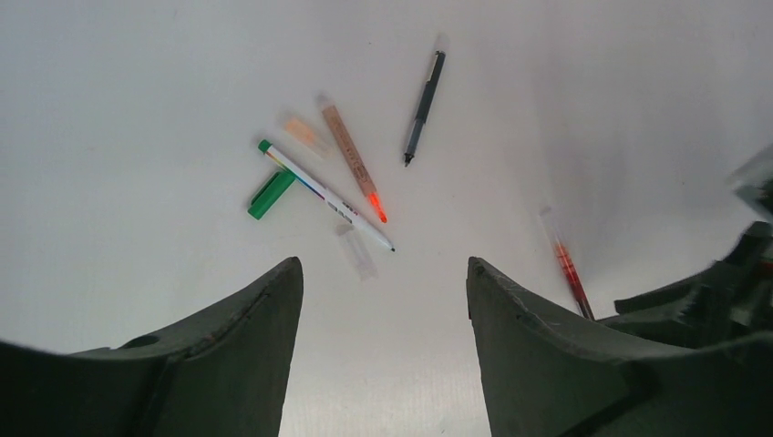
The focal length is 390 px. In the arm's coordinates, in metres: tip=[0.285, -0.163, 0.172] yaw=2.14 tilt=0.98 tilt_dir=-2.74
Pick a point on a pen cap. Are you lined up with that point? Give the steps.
Pen cap: pixel (353, 245)
Going straight down, the gripper lands at: (334, 259)
Offset right in the picture ~ 0.014 m
Offset up in the picture ~ 0.011 m
Picture right, in the arm's axes = (cos(yaw), sin(yaw)) = (cos(2.14), sin(2.14)) = (-0.539, 0.842)
Picture up, in the arm's axes = (-sin(yaw), cos(yaw)) = (-0.842, -0.539)
Move = offset right * picture right + offset up * picture up = 0.014 * (-0.539, 0.842) + 0.011 * (-0.842, -0.539) = (-0.017, 0.006) m
Goal = tip + move = (0.285, -0.163) + (-0.017, 0.006) = (0.268, -0.157) m
Length of the move = sqrt((-0.017)**2 + 0.006**2) = 0.018 m
Lined up (within 0.02 m)? 0.018 < 0.02, so yes
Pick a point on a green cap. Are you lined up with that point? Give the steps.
Green cap: pixel (283, 177)
Going straight down, the gripper lands at: (334, 259)
Offset right in the picture ~ -0.041 m
Offset up in the picture ~ 0.062 m
Picture right, in the arm's axes = (cos(yaw), sin(yaw)) = (cos(2.14), sin(2.14)) = (-0.539, 0.842)
Picture up, in the arm's axes = (-sin(yaw), cos(yaw)) = (-0.842, -0.539)
Move = offset right * picture right + offset up * picture up = -0.041 * (-0.539, 0.842) + 0.062 * (-0.842, -0.539) = (-0.030, -0.068) m
Goal = tip + move = (0.285, -0.163) + (-0.030, -0.068) = (0.255, -0.231) m
Length of the move = sqrt((-0.030)**2 + (-0.068)**2) = 0.074 m
Lined up (within 0.02 m)? 0.074 >= 0.02, so no
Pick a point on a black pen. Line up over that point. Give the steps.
Black pen: pixel (433, 79)
Going straight down, the gripper lands at: (334, 259)
Offset right in the picture ~ 0.082 m
Offset up in the picture ~ 0.154 m
Picture right, in the arm's axes = (cos(yaw), sin(yaw)) = (cos(2.14), sin(2.14)) = (-0.539, 0.842)
Picture up, in the arm's axes = (-sin(yaw), cos(yaw)) = (-0.842, -0.539)
Move = offset right * picture right + offset up * picture up = 0.082 * (-0.539, 0.842) + 0.154 * (-0.842, -0.539) = (-0.174, -0.014) m
Goal = tip + move = (0.285, -0.163) + (-0.174, -0.014) = (0.111, -0.177) m
Length of the move = sqrt((-0.174)**2 + (-0.014)**2) = 0.175 m
Lined up before the move (within 0.02 m)? 0.175 >= 0.02, so no
